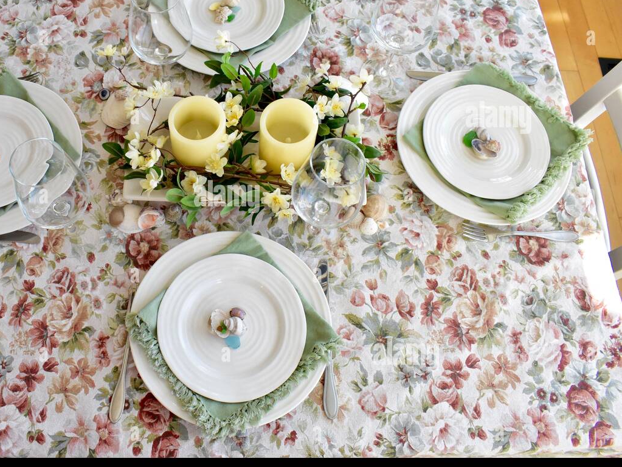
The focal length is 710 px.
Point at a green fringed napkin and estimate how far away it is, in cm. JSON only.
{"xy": [233, 411], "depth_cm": 93.9}
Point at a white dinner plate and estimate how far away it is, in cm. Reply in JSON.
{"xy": [197, 255], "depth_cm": 103.3}
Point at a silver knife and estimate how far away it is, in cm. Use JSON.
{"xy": [329, 361], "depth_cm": 97.6}
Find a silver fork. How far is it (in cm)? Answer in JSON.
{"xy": [495, 234], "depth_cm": 105.6}
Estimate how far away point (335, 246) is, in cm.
105.8
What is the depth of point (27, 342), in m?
1.005
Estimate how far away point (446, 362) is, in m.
0.989
